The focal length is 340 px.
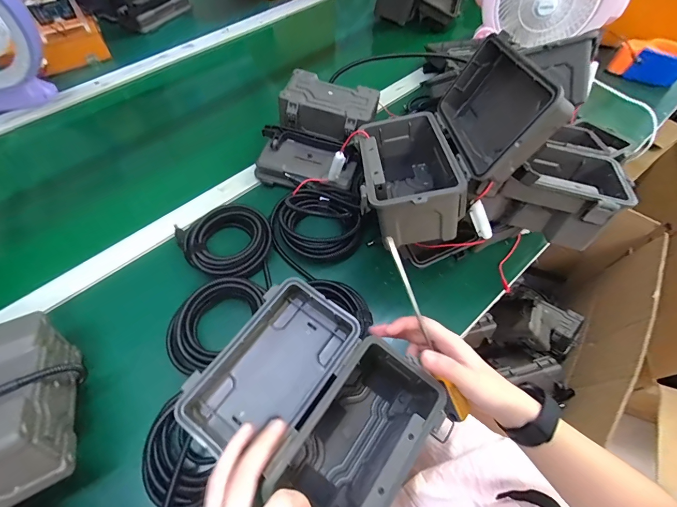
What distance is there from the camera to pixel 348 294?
456mm

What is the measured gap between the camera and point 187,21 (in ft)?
2.96

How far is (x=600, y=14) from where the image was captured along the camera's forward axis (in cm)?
69.8

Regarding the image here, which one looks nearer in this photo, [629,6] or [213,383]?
[213,383]

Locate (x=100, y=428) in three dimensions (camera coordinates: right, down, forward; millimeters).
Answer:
(-283, 208, 408)

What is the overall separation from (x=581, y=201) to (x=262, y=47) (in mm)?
1010

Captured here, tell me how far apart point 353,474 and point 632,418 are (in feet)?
3.51

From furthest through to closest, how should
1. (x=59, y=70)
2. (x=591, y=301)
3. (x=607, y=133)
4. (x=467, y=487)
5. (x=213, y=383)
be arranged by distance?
(x=591, y=301)
(x=59, y=70)
(x=607, y=133)
(x=467, y=487)
(x=213, y=383)

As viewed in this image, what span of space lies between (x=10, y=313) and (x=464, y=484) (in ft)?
2.09

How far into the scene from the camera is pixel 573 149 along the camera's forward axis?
41.6 cm

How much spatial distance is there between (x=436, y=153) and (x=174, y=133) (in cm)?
92.6

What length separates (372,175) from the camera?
391mm

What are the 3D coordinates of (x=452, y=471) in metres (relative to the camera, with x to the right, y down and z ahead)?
(0.162, 0.310, 0.489)

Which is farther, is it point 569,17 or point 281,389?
point 569,17

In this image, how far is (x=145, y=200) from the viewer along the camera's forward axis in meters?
1.08

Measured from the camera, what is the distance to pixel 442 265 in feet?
1.69

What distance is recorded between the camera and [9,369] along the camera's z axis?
337 millimetres

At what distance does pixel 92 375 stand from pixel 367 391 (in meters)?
0.34

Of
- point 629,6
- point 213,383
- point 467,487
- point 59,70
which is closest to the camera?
point 213,383

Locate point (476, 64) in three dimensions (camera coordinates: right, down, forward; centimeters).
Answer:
(16.5, -22.6, 41.0)

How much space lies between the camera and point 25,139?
31.92 inches

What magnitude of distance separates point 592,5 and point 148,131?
3.726 feet

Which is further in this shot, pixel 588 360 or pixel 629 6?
pixel 588 360
